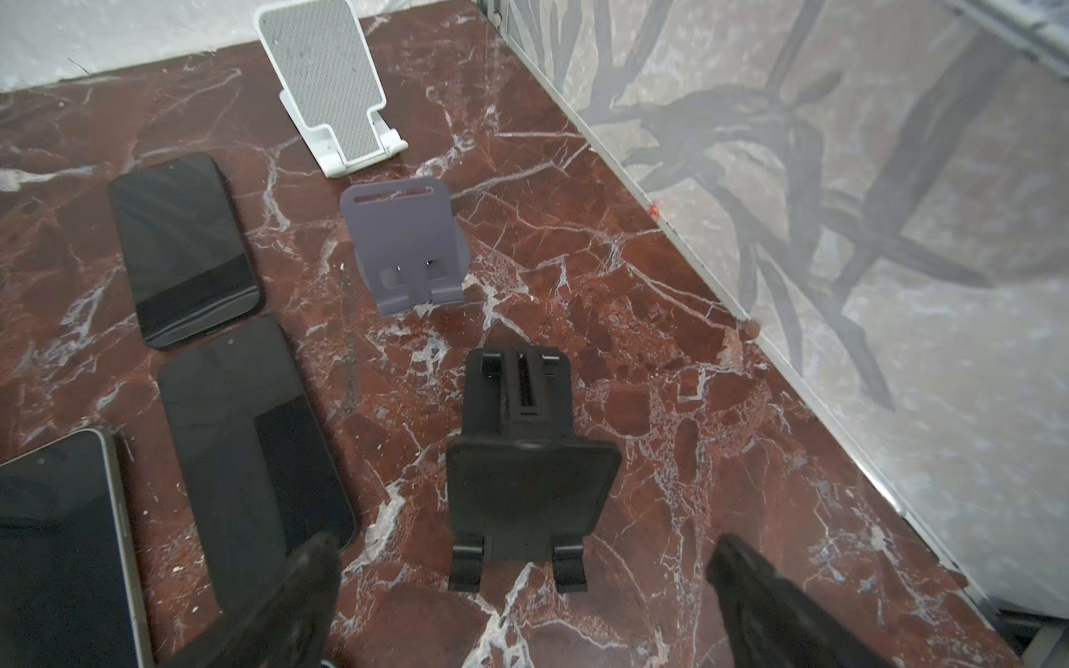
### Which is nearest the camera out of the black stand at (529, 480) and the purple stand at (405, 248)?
The black stand.

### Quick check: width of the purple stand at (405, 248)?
~6.4cm.

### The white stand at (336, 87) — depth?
~27.7cm.

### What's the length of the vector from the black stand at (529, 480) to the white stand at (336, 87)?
~29.3cm.

